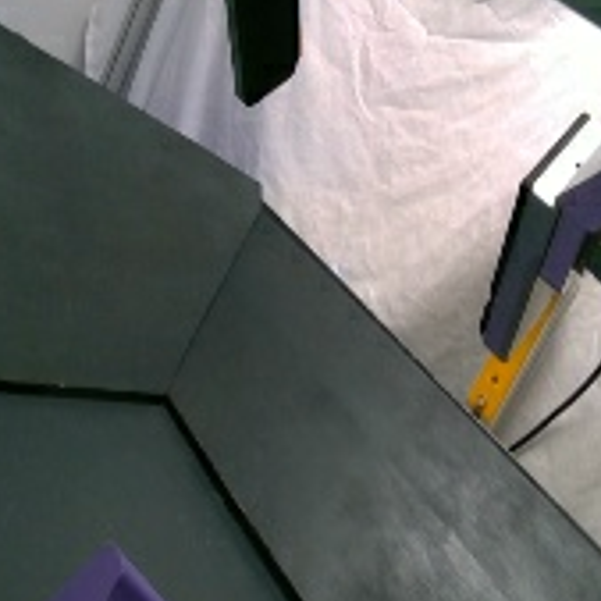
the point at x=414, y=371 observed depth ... 53.0 cm
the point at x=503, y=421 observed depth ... 58.8 cm
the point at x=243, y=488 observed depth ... 47.4 cm
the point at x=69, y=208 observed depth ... 46.5 cm
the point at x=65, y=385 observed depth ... 44.9 cm
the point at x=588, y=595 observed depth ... 41.2 cm
